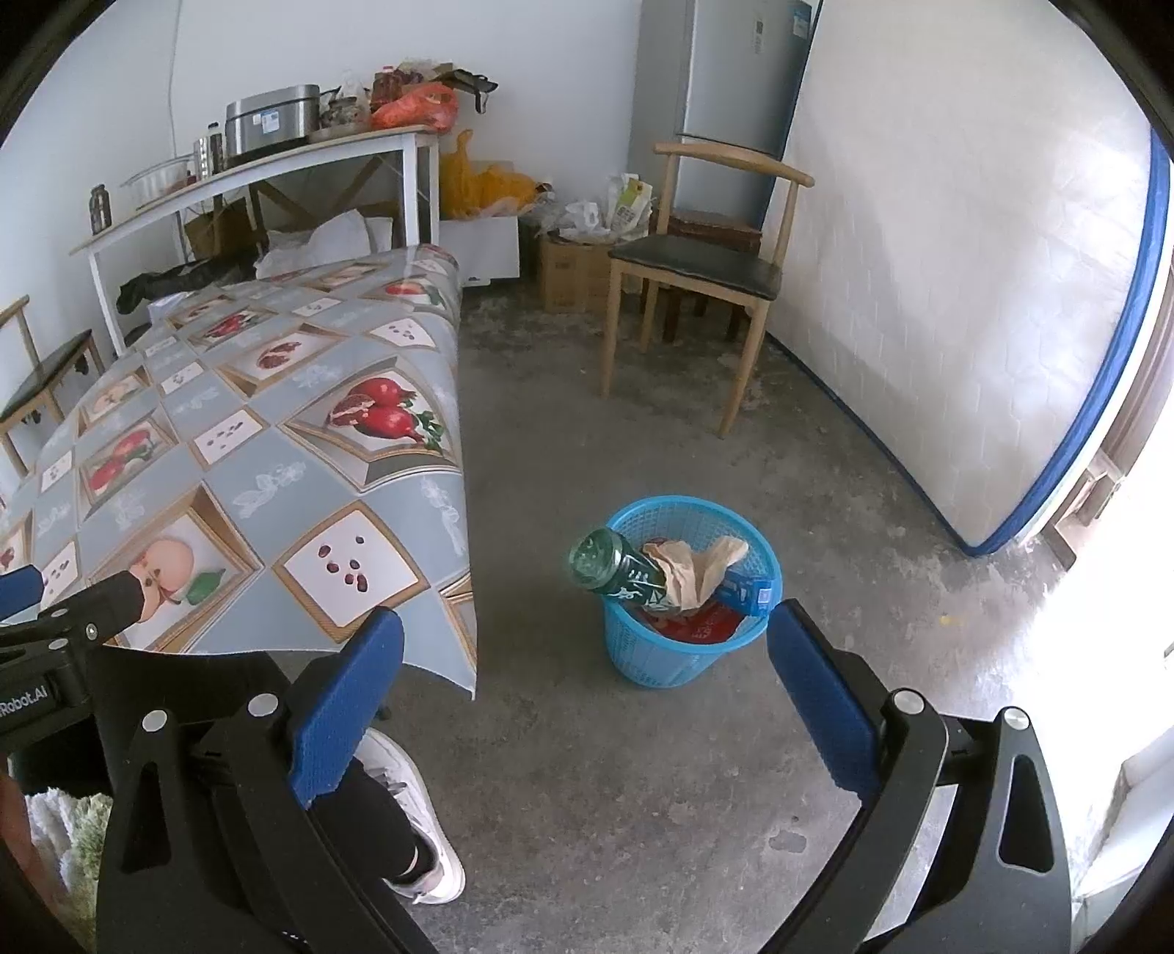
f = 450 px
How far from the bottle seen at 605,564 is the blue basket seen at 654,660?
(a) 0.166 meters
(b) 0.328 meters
a
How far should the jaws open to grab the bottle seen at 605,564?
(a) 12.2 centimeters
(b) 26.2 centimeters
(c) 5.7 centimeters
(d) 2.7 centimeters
c
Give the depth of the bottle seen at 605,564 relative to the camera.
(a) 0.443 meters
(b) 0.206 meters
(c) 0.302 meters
a
